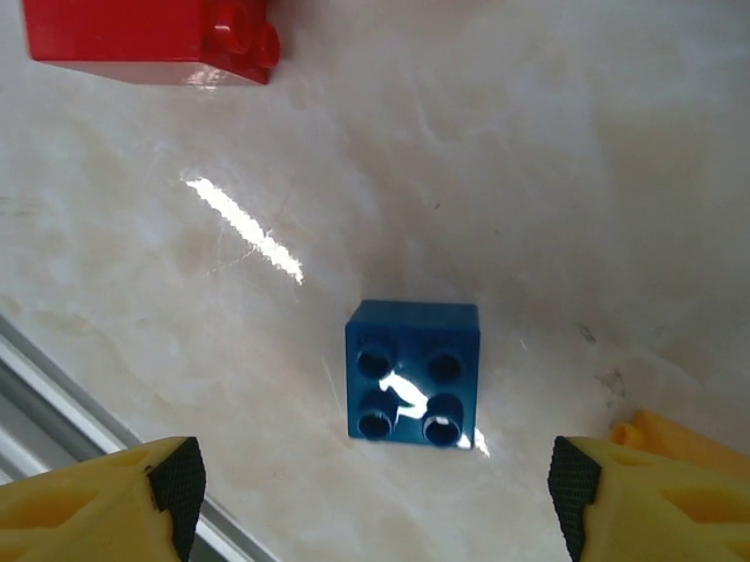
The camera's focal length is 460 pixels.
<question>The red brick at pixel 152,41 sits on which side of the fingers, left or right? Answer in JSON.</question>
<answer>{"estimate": "left"}</answer>
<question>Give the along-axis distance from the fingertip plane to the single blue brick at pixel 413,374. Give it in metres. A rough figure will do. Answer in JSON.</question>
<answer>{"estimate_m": 0.02}</answer>
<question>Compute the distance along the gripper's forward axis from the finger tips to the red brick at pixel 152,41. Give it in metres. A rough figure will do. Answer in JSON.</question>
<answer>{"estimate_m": 0.03}</answer>
